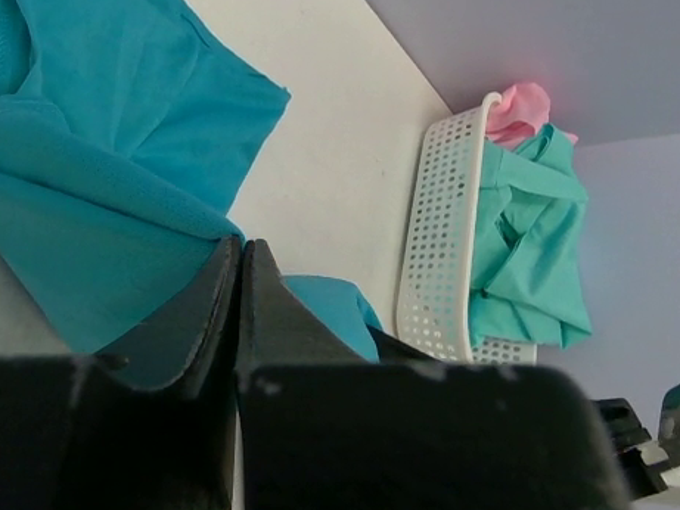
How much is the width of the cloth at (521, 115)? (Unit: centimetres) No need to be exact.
About 6 cm, judging by the image.
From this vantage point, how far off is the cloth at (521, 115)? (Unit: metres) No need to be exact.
0.68 m.
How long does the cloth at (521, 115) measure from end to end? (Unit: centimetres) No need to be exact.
That's around 9 cm.
